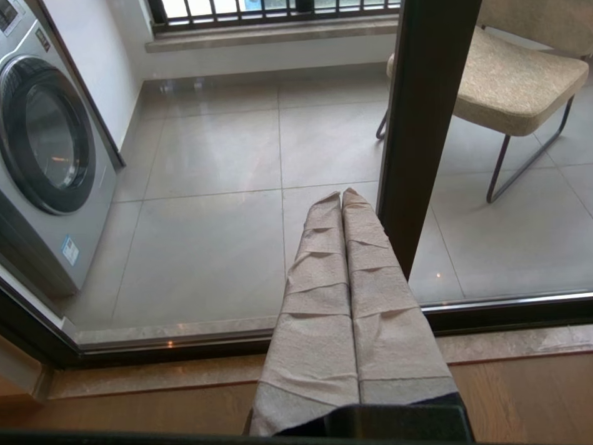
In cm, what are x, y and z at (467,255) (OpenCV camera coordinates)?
(52.7, 10.8, 123.8)

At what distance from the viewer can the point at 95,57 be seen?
1388mm

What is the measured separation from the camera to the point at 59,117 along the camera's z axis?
116.7cm

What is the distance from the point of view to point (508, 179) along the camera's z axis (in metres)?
1.430

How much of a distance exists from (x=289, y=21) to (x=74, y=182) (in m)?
1.018

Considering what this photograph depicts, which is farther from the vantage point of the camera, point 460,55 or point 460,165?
point 460,165

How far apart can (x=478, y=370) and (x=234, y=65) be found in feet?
4.637

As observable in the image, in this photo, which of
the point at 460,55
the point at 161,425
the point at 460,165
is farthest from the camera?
the point at 460,165

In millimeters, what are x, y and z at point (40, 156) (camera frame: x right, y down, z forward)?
(-668, -171, 1089)

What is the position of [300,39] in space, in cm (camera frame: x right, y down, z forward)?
(1.8, -72.0, 162.8)

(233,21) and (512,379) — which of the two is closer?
(512,379)

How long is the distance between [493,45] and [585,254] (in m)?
0.757

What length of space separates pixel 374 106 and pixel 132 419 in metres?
1.431

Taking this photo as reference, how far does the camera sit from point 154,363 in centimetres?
114.0

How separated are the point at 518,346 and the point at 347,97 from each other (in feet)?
3.916

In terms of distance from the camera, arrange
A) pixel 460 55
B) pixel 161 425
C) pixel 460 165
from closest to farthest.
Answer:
pixel 460 55, pixel 161 425, pixel 460 165

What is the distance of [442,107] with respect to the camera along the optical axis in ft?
1.933

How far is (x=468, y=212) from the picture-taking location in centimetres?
134.7

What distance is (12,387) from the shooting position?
102.4cm

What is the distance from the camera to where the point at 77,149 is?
4.074 ft

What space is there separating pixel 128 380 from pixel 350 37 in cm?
144.6

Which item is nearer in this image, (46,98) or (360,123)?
(46,98)

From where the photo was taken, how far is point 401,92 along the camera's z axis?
570 millimetres
